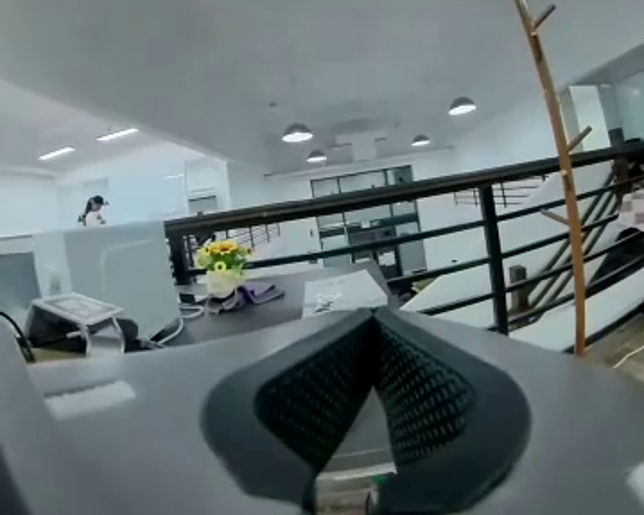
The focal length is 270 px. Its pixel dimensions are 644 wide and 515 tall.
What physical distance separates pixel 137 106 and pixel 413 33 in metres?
3.693

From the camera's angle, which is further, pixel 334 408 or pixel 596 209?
pixel 596 209

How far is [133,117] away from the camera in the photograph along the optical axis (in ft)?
8.003

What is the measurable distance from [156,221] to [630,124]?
598.3cm

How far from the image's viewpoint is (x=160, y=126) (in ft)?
9.479

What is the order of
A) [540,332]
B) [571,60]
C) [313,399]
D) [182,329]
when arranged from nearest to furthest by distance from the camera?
[313,399], [182,329], [540,332], [571,60]

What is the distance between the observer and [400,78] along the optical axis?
3.901m

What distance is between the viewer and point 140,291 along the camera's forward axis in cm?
55.5

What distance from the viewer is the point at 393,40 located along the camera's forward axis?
2.962 metres

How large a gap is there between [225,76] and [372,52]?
7.625 feet

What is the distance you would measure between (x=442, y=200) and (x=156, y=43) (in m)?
6.950

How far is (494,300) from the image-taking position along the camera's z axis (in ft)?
3.704

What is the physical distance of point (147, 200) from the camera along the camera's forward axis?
16.119ft

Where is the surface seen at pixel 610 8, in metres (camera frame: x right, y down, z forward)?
(3.171, -2.566, 1.060)

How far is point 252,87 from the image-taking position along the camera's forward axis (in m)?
3.899

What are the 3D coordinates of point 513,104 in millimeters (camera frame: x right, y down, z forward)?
(3764, -2854, 3881)

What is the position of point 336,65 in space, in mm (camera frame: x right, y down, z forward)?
(116, -2946, 3533)

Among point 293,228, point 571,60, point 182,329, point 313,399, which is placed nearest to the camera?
point 313,399

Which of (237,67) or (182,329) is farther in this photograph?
(237,67)

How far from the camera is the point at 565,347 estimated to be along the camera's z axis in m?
1.148

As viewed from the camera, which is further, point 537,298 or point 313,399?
point 537,298

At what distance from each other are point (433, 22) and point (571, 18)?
1987mm

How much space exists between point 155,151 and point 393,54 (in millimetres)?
4909
